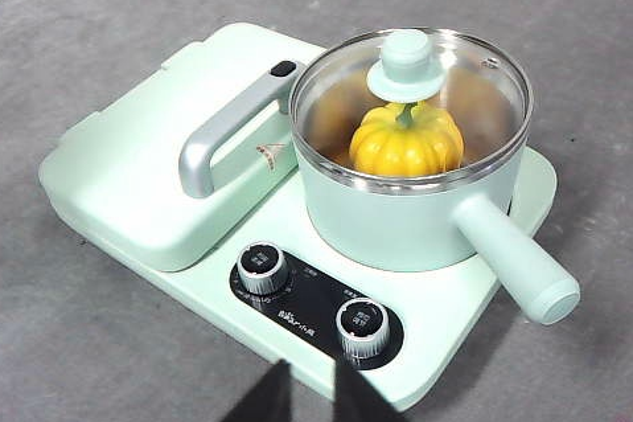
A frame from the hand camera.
- Suppose two copies of the lid @ <461, 73> slid sideways at the same speed in opposite directions. Which way, left or right, is the one that exits the photo first going?
- right
- Would sliding the pumpkin @ <402, 139> a little leftward in the image bring it nearer to the silver handle @ <274, 85>?
- yes
- Which side edge of the image does the pumpkin @ <402, 139> fail to be nearer to than the silver handle @ <274, 85>, right or left?
- left
